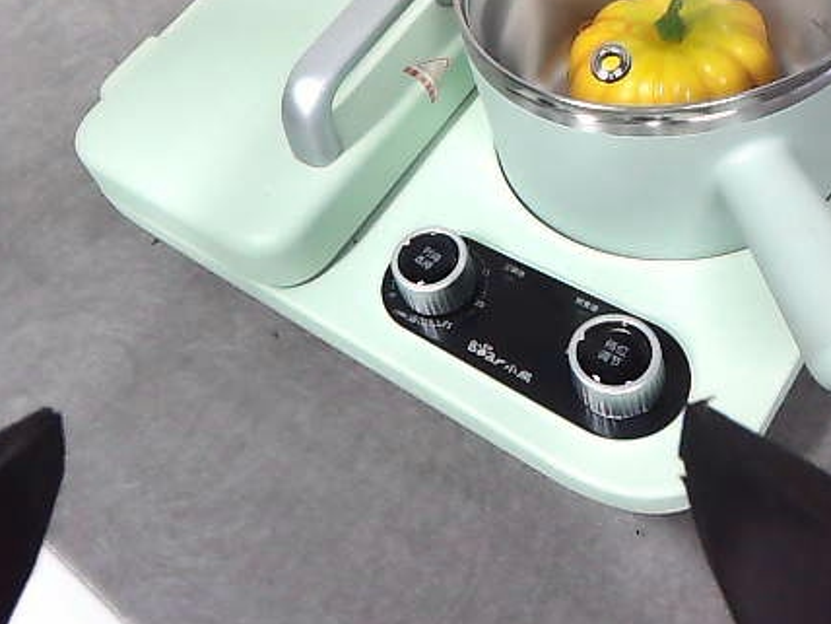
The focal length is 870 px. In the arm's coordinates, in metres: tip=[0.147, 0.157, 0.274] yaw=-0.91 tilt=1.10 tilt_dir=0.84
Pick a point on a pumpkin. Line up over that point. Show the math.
Pumpkin: pixel (674, 47)
Where the gripper would land: below the picture
Offset right in the picture: about 0.077 m
Offset up in the picture: about 0.221 m
Picture right, in the arm's axes = (cos(yaw), sin(yaw)) = (cos(-0.91), sin(-0.91)) = (0.614, -0.790)
Picture up, in the arm's axes = (-sin(yaw), cos(yaw)) = (0.790, 0.614)
Move = offset right * picture right + offset up * picture up = 0.077 * (0.614, -0.790) + 0.221 * (0.790, 0.614) = (0.222, 0.075) m
Target = tip + move = (0.147, 0.157) + (0.222, 0.075) = (0.369, 0.232) m
Distance to move = sqrt(0.222^2 + 0.075^2) = 0.234 m
Lined up before the move (within 0.02 m)? 0.234 >= 0.02, so no
